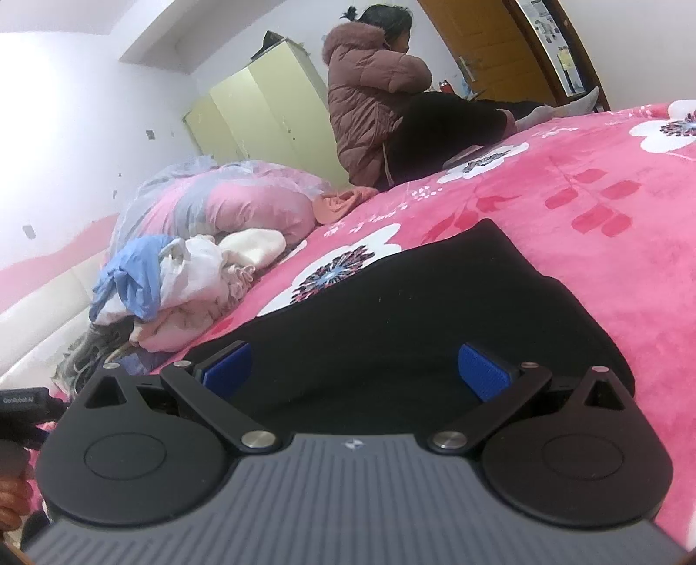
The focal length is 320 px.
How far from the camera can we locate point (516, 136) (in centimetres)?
75.2

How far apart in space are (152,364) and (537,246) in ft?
2.15

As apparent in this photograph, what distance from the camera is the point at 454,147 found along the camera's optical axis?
81.7 cm

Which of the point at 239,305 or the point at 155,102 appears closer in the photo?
the point at 239,305

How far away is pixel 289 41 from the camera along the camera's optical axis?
71.82 inches

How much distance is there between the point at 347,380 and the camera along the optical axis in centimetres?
17.6

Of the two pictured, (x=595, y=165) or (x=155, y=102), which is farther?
(x=155, y=102)

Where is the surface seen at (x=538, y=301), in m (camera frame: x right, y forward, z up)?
(0.105, 0.164, -0.018)

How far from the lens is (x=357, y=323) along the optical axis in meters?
0.27

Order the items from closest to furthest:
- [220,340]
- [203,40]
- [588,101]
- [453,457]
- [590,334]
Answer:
[453,457], [590,334], [220,340], [588,101], [203,40]

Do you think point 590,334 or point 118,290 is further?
point 118,290

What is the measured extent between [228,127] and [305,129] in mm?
559

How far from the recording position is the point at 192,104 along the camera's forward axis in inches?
87.67

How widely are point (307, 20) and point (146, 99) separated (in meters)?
1.36

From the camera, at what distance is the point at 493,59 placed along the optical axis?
1707 millimetres

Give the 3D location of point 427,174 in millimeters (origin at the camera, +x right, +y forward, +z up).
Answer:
(208, 877, 270)

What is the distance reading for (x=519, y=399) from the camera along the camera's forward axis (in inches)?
2.66

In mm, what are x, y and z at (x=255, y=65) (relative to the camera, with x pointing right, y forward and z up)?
(-672, 1849, 1403)

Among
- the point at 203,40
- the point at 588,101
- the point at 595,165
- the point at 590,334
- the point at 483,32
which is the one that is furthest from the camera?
the point at 203,40

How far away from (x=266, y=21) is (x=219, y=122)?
0.98 metres

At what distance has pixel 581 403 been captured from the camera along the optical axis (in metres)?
0.06

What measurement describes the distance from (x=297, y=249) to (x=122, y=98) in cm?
201.6

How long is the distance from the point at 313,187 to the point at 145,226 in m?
0.64
